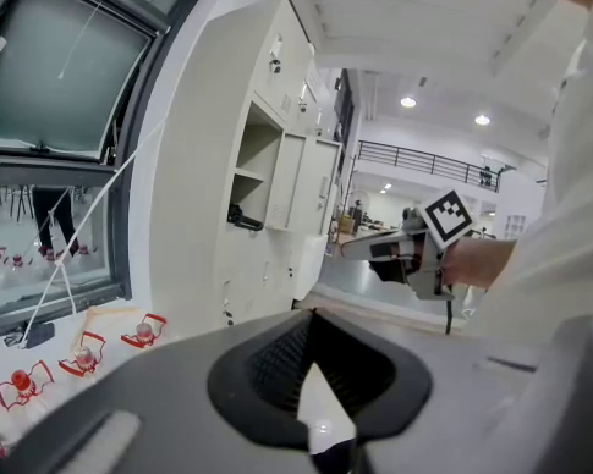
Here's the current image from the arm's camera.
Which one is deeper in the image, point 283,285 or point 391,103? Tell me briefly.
It's point 391,103.
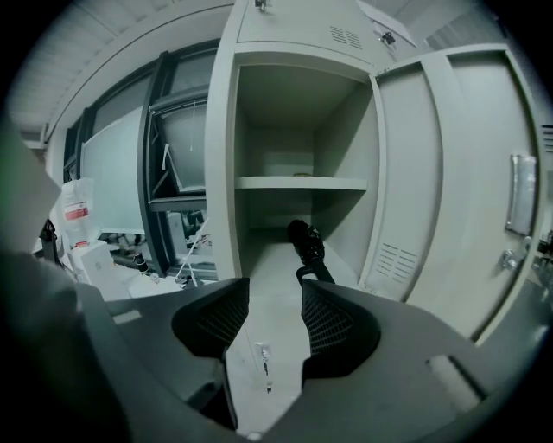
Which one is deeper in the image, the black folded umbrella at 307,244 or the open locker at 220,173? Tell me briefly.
It's the black folded umbrella.
